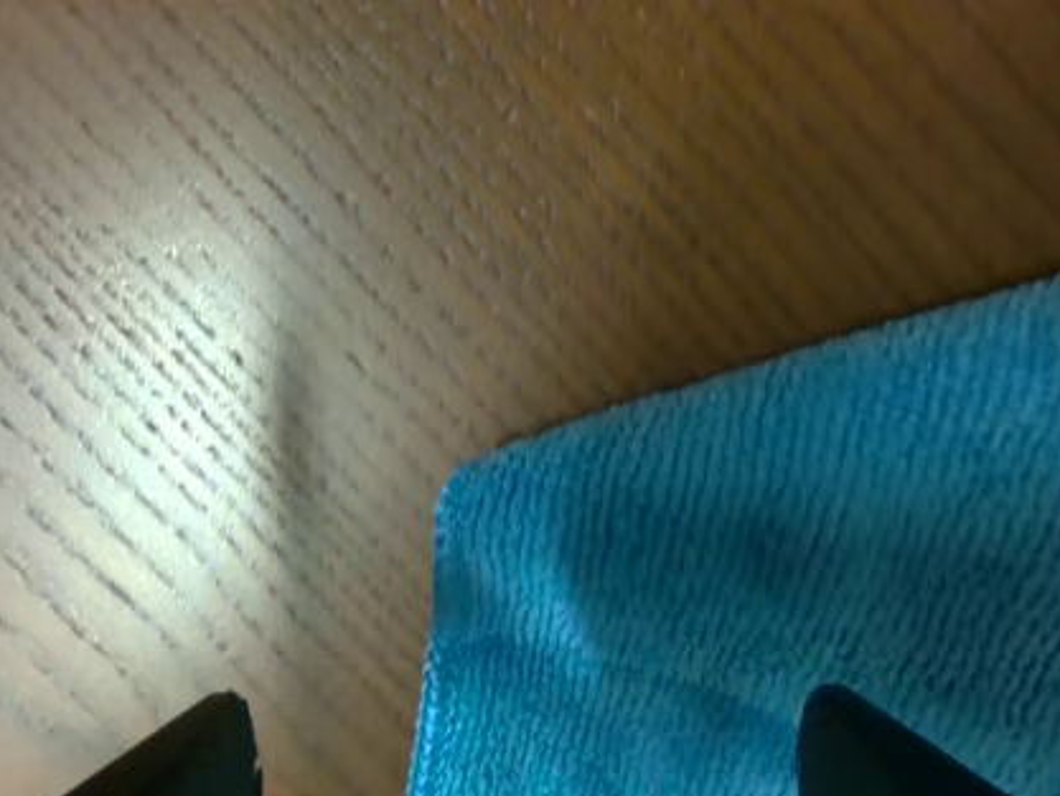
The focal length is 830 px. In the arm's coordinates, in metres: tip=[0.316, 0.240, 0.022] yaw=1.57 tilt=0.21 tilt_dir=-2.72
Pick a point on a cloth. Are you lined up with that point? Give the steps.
Cloth: pixel (982, 512)
Going straight down, the gripper lands at: (529, 651)
Error right in the image ≈ 0.060 m
Error up in the image ≈ 0.024 m
Image right, in the arm's axes = (cos(yaw), sin(yaw)) = (cos(1.57), sin(1.57)) = (0.001, 1.000)
Image up, in the arm's axes = (-sin(yaw), cos(yaw)) = (-1.000, 0.001)
Move = error right × image right + error up × image up = 0.060 × (0.001, 1.000) + 0.024 × (-1.000, 0.001) = (-0.024, 0.060) m
Target = tip + move = (0.316, 0.240) + (-0.024, 0.060) = (0.292, 0.300) m
Length of the move = √((-0.024)² + 0.060²) = 0.065 m
Lined up (within 0.02 m)? 0.065 ≥ 0.02, so no
